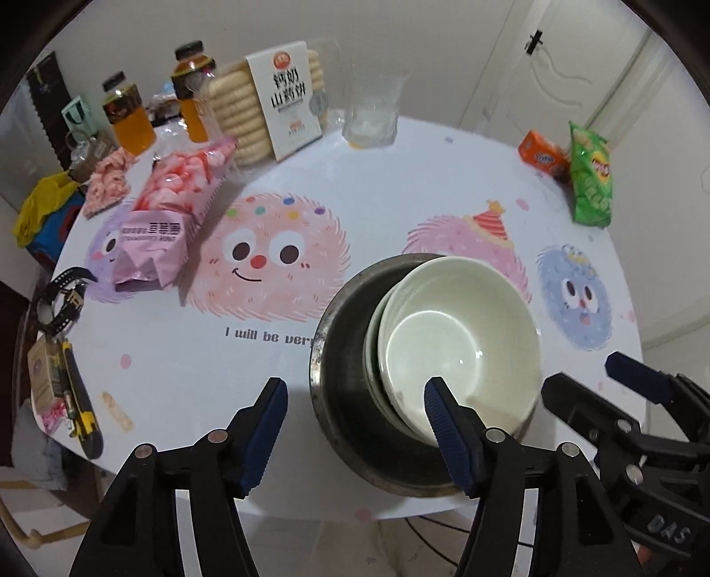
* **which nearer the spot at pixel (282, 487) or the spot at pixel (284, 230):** the spot at pixel (282, 487)
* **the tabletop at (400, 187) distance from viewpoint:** 0.31 m
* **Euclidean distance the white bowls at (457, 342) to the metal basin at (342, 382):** 0.09 m
